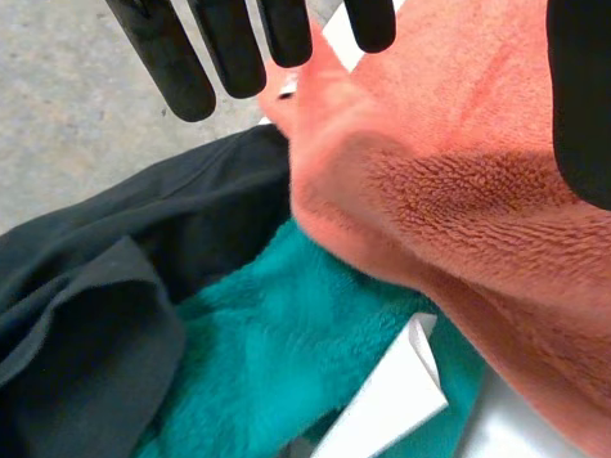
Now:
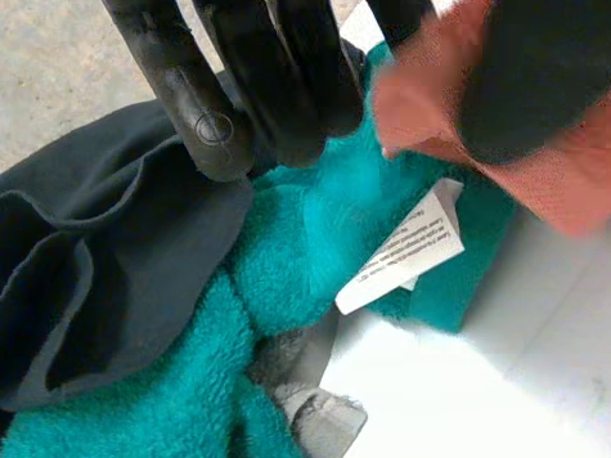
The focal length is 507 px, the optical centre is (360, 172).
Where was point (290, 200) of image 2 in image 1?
[229, 330]
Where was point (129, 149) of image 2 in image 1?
[38, 270]
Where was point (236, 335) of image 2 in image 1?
out of view
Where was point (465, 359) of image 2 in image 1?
out of view
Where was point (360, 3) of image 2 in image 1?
hidden
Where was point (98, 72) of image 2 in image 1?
[11, 153]
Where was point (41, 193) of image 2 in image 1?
out of view
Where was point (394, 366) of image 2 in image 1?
out of view
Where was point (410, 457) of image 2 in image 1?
out of view
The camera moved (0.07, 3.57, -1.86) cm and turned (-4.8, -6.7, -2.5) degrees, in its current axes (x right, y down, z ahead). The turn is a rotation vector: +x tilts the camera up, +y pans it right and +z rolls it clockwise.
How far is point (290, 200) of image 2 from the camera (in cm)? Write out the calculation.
Same point in image 1: (229, 330)
Lens distortion: small
Corrected for the turn = (229, 330) rotated by (4.8, 6.7, 2.5) degrees = (287, 277)
Disparity in y = 277 − 200 = 77 px
Pixels from centre = 277 − 172 = 105 px
Depth = (focal length × move down − pixels from centre × move ahead) ÷ disparity = (507 × 3.57 − 105 × (-1.86)) ÷ 77 = (1809.99 − (-195.3)) ÷ 77 = 2005.29 ÷ 77 = 26.0 cm
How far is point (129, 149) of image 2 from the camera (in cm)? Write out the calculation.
Same point in image 1: (38, 270)
Lens distortion: small
Corrected for the turn = (38, 270) rotated by (4.8, 6.7, 2.5) degrees = (116, 210)
Disparity in y = 210 − 149 = 61 px
Pixels from centre = 210 − 172 = 38 px
Depth = (focal length × move down − pixels from centre × move ahead) ÷ disparity = (507 × 3.57 − 38 × (-1.86)) ÷ 61 = (1809.99 − (-70.68)) ÷ 61 = 1880.67 ÷ 61 = 30.8 cm
